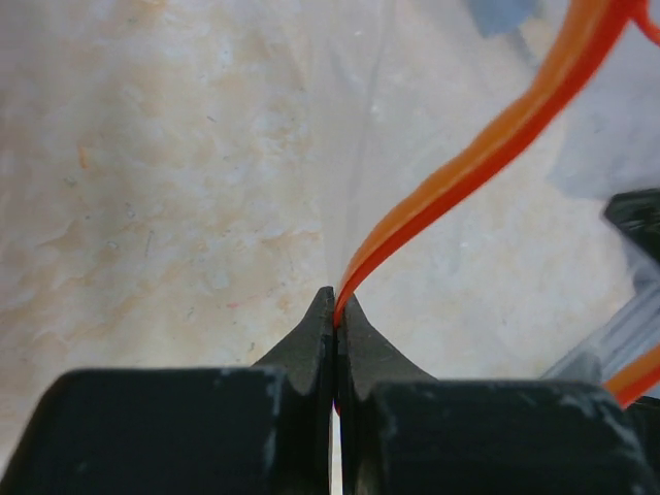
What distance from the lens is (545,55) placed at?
47.0 centimetres

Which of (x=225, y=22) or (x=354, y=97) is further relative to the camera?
(x=354, y=97)

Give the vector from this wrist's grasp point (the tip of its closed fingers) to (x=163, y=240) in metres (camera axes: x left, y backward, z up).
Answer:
(0.121, -0.132, 0.024)

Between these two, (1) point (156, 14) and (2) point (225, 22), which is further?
(2) point (225, 22)

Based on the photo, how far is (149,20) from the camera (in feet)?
0.936

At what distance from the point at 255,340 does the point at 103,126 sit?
18.4 centimetres

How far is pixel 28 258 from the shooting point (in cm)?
24.3

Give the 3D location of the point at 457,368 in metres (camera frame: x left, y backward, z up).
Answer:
(-0.124, -0.407, -0.122)

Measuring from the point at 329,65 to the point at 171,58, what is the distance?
0.134 m

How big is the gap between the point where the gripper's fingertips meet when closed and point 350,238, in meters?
0.208

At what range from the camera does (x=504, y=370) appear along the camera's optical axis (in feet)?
1.443

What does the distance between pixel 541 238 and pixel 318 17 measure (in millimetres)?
355

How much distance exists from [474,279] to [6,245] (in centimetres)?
39.4

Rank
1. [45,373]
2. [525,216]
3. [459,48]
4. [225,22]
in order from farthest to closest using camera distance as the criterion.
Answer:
[525,216] > [459,48] > [225,22] > [45,373]

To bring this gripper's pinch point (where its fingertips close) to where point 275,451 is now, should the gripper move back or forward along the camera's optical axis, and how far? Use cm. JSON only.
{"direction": "back", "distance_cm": 11.3}

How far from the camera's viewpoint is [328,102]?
0.353 m

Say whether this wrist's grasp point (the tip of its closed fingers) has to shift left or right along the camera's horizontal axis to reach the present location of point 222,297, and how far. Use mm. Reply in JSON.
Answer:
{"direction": "left", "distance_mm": 85}

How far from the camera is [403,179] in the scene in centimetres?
38.9

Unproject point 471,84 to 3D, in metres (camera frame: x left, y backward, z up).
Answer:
(-0.152, -0.444, 0.182)

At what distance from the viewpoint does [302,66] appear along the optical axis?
343 millimetres

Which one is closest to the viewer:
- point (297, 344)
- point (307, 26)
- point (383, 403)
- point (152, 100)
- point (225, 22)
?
point (383, 403)

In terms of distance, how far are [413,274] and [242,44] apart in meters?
0.249

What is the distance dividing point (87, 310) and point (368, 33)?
333 millimetres

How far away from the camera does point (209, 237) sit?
297mm

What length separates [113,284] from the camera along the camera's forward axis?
265 mm

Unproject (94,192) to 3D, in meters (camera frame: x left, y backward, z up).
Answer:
(0.158, -0.262, 0.037)

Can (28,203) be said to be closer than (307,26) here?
Yes
